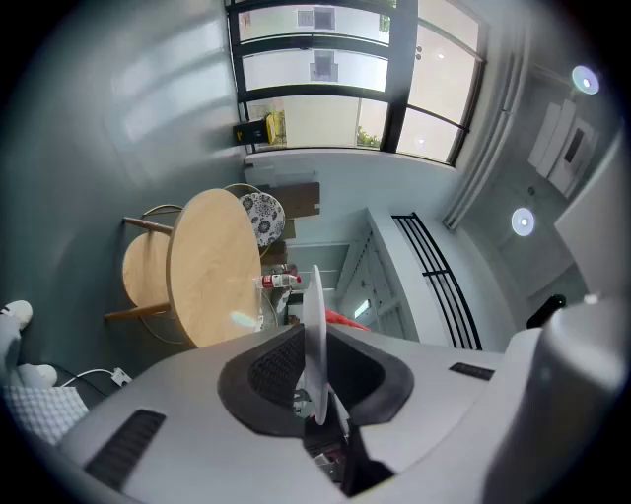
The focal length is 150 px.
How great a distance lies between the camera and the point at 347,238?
358.7 cm

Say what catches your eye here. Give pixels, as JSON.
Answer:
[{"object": "wedge", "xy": [347, 318]}, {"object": "plate", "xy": [314, 326]}]

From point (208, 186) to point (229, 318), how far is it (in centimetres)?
138.9

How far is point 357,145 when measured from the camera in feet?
7.316

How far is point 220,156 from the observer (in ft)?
4.439

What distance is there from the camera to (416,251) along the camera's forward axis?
240.5 cm

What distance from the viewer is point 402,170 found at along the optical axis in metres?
2.275

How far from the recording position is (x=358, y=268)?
414.2cm

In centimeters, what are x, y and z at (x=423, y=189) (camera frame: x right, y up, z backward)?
(229.7, 128.3, -254.4)

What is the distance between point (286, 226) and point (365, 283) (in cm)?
207.9

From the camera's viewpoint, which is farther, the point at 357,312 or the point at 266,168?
the point at 357,312

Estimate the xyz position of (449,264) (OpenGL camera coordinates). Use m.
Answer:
(2.577, -0.249, -2.233)

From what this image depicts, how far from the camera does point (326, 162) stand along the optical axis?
219.1 centimetres

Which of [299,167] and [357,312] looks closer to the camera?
[299,167]

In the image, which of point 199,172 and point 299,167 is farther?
point 299,167

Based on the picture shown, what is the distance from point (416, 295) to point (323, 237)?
2.319m

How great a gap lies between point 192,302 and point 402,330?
266.4 centimetres

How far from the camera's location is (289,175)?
231.9cm
